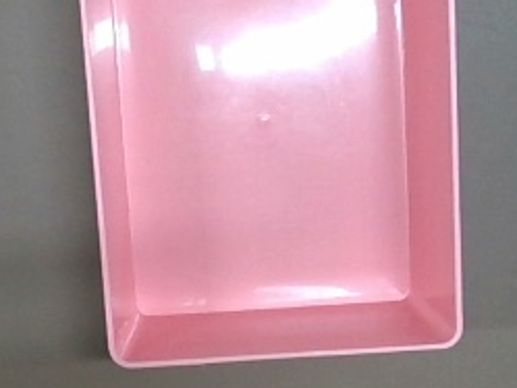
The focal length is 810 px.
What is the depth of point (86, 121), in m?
0.625
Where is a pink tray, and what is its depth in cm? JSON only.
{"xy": [270, 54], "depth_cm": 61.2}
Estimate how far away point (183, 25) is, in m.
0.611
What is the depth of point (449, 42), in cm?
51.5
